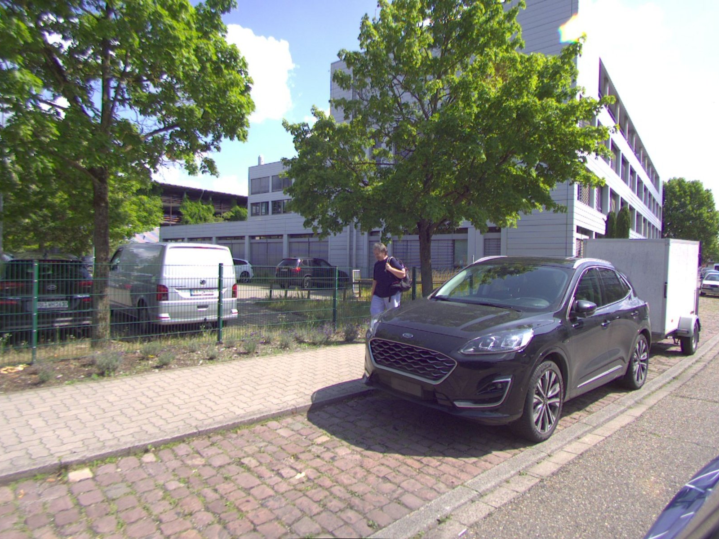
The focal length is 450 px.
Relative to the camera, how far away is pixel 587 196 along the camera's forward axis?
84.6ft

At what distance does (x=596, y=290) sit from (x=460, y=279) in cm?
153

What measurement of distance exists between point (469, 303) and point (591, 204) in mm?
23797

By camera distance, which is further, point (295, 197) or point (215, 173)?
point (295, 197)

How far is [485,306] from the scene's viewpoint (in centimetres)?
450

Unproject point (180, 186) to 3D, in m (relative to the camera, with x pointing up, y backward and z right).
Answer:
(12.05, -66.11, -26.95)

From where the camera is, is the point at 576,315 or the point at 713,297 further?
the point at 713,297

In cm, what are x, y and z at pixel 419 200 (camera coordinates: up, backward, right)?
(157, -1061, 140)

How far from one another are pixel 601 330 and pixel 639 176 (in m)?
44.2

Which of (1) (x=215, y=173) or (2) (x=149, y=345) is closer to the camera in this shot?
(2) (x=149, y=345)

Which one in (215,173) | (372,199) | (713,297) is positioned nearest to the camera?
(215,173)

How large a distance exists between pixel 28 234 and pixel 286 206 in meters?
15.6

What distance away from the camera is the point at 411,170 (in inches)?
443

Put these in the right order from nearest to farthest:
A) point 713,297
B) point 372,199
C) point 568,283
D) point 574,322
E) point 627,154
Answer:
point 574,322 → point 568,283 → point 372,199 → point 713,297 → point 627,154

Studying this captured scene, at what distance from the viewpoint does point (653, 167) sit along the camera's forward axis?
178ft

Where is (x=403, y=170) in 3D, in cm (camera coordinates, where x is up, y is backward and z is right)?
(243, -1137, 111)

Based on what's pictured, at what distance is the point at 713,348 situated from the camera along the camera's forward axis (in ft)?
29.3

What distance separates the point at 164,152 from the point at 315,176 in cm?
514

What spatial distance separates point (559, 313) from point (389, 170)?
791 cm

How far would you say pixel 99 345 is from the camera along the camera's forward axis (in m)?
7.26

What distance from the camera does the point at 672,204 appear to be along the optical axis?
2669 inches

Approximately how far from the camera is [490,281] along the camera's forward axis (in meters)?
6.28

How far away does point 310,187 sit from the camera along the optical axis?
1288 centimetres
